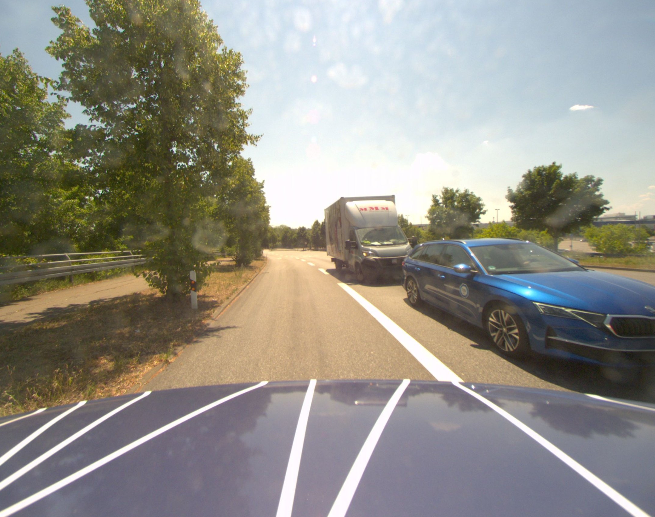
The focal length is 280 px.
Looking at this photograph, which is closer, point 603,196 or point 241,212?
point 241,212

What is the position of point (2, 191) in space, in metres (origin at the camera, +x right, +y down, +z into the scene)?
(-8.14, -1.67, 6.39)

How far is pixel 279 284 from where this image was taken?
10.9 meters

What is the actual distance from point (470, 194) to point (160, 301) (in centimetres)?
3721

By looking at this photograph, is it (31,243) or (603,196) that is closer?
(31,243)

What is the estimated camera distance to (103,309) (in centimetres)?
664

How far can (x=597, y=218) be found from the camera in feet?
85.4

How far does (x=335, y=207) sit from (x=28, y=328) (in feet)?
32.9

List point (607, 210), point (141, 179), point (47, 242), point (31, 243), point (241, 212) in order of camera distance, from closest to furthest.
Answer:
point (141, 179), point (31, 243), point (47, 242), point (241, 212), point (607, 210)

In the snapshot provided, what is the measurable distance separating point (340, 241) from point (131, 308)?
7606mm

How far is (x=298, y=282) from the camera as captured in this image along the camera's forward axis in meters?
11.3

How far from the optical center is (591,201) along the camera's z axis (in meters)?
24.6

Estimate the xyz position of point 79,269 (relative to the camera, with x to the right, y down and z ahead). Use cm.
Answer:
(-889, 38, 945)

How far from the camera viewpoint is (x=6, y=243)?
6.70 m

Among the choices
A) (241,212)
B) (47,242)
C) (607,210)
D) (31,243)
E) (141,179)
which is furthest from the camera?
(607,210)

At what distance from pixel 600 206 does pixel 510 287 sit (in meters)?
30.4

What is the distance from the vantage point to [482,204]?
3521 cm

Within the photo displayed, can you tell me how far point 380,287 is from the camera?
946 centimetres

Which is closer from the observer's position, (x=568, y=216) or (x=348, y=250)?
(x=348, y=250)

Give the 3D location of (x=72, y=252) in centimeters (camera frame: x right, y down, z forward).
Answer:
(-1107, -26, 1138)

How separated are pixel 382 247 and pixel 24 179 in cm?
1052

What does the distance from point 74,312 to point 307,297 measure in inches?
227

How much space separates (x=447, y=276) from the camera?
483cm
